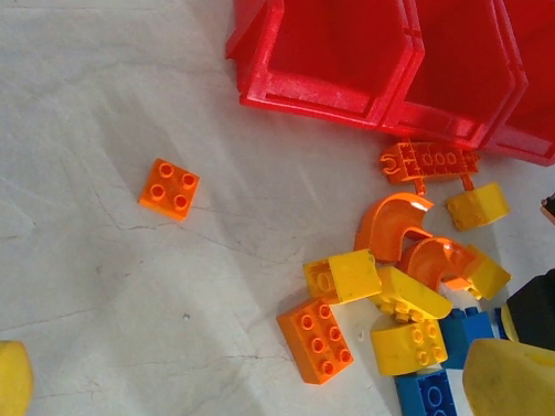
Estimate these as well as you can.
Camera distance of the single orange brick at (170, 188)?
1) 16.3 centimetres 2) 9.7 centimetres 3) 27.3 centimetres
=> 3)
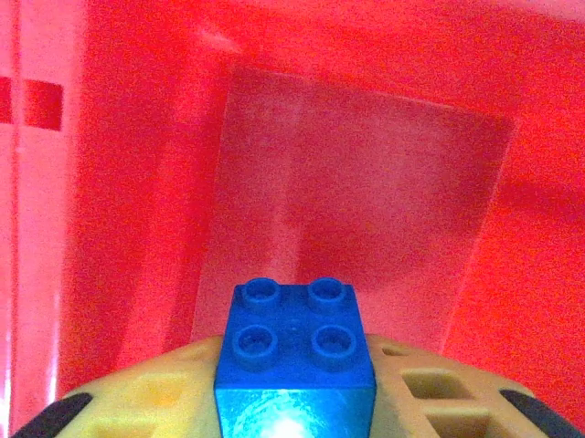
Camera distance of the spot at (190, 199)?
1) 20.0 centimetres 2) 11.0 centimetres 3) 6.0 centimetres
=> 2)
